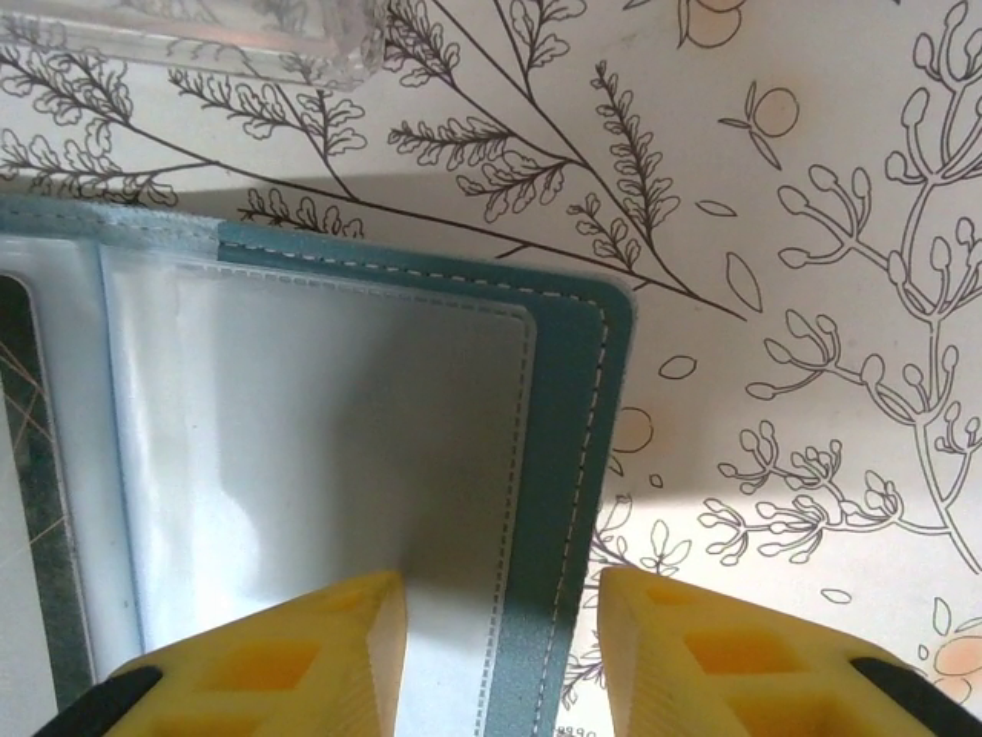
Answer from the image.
Sideways adjustment for the card holder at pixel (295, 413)?
It's 3.3 centimeters to the left.
Please tell me how far I should go up or down in the gripper's frame to center on the card holder.
Approximately 2.5 centimeters up.
How far ahead of the fingertips, in the direction they point, is the card holder?
About 1.3 centimeters.
